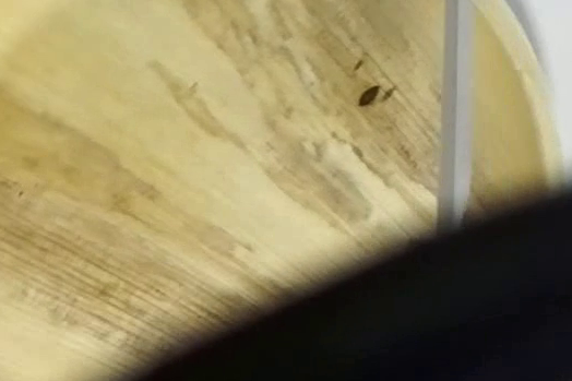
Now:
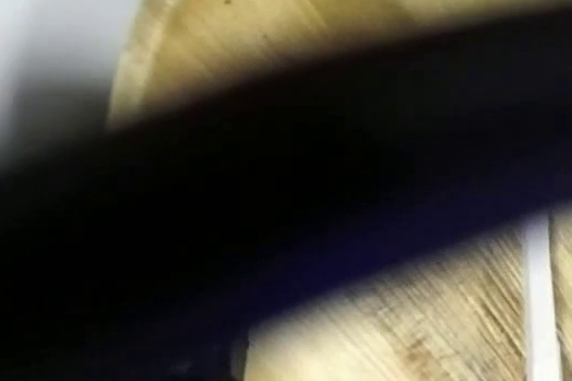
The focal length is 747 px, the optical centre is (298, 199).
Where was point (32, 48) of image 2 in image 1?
out of view
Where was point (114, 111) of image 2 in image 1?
out of view
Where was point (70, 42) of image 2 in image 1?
out of view
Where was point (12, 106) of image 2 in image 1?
out of view
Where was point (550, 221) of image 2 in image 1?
hidden
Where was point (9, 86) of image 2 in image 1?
out of view
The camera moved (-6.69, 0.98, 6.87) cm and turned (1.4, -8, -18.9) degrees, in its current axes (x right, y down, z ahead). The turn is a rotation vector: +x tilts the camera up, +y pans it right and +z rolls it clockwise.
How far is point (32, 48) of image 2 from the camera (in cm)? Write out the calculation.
Match in image 1: out of view, so can't triangulate
Depth by eye ≈ 22.8 cm
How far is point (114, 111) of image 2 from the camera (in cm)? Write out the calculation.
Match in image 1: out of view, so can't triangulate
Depth by eye ≈ 20.2 cm
